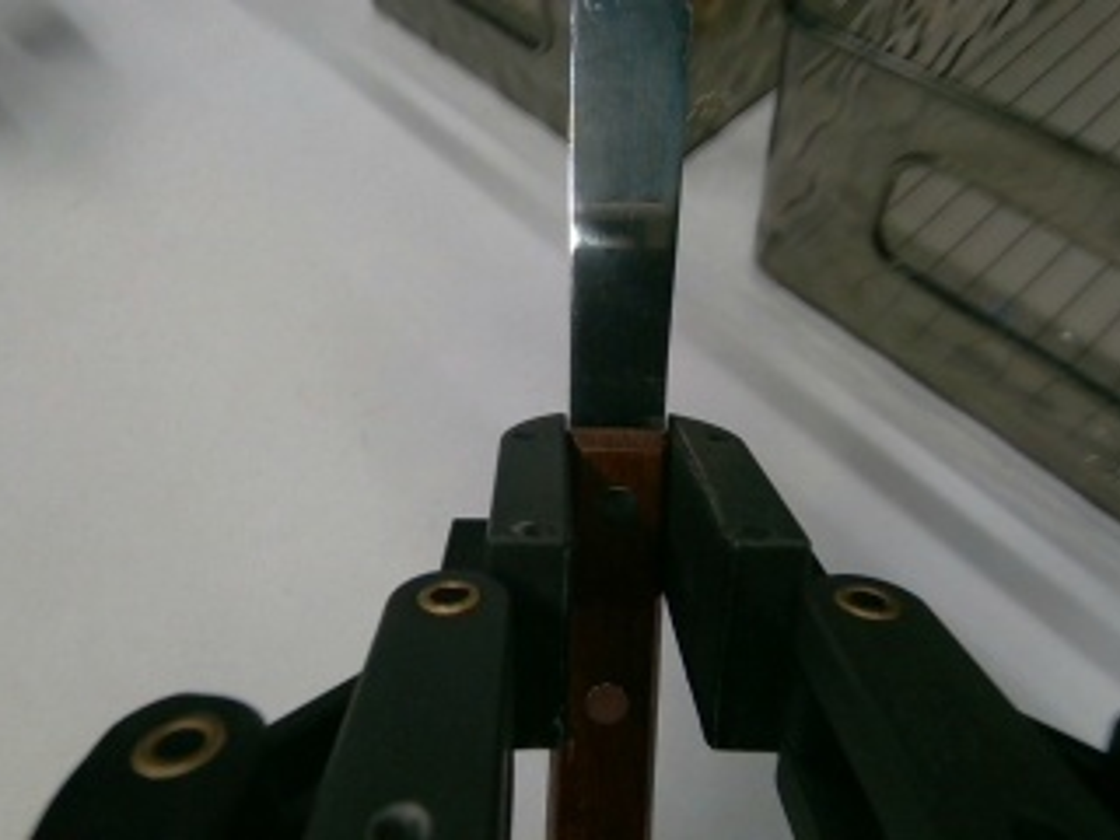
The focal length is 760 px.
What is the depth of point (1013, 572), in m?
0.163
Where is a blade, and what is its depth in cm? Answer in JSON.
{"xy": [614, 257], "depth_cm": 8.8}
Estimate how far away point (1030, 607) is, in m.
0.159
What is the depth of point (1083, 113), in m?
0.218
